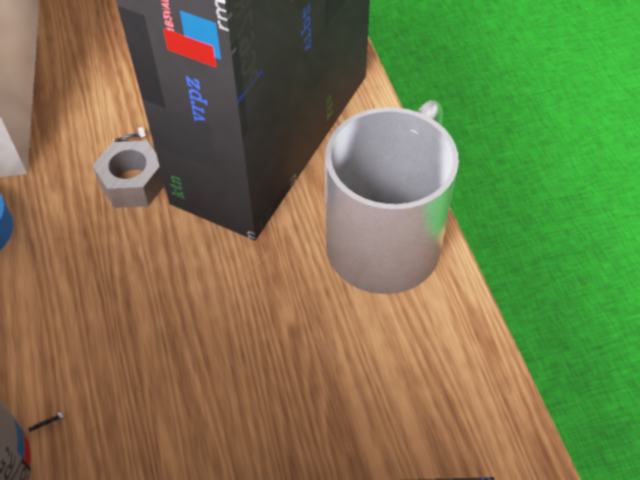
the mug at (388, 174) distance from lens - 51 cm.
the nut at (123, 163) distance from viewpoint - 54 cm.
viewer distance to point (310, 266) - 51 cm.
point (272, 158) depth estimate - 49 cm.
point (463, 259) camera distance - 51 cm.
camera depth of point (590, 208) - 158 cm.
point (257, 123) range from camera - 45 cm.
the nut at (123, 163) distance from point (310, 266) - 14 cm.
